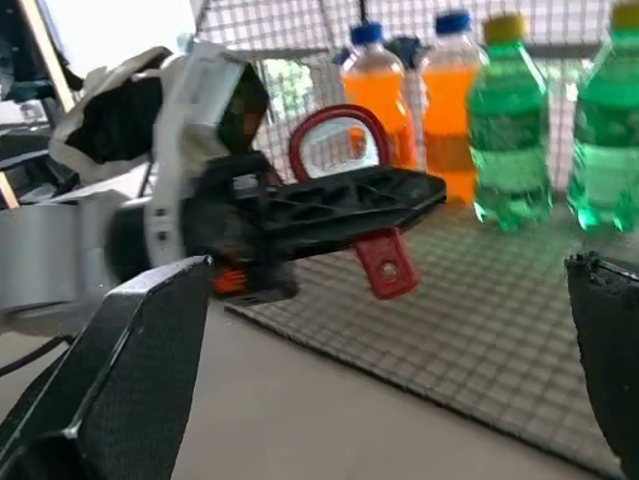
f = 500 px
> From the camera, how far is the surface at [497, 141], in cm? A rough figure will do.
35 centimetres
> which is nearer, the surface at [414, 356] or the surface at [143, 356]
the surface at [143, 356]
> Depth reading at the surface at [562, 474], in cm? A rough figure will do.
21 centimetres
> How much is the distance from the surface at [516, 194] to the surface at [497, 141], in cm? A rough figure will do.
4 centimetres
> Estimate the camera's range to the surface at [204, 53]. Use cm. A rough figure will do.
22 centimetres
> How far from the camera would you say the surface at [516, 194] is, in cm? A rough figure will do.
36 centimetres
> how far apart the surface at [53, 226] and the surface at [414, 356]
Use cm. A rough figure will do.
20 centimetres
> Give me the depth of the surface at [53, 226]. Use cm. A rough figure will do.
23 centimetres
